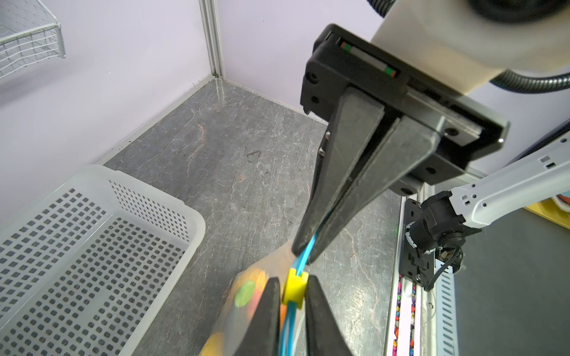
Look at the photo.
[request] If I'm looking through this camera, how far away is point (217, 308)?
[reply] 35.6 centimeters
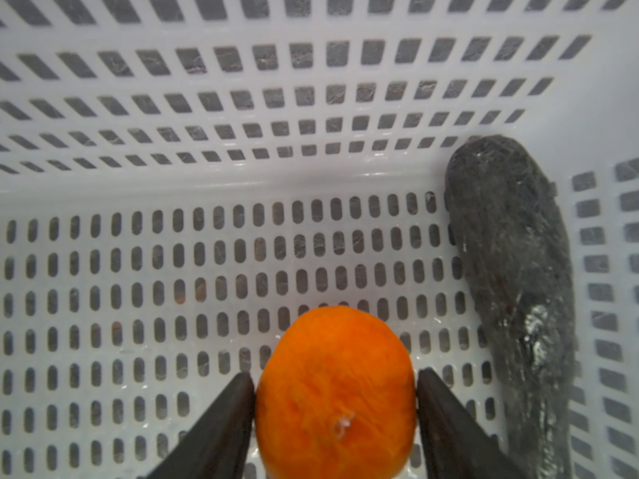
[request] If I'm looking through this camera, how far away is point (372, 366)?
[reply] 8.0 centimeters
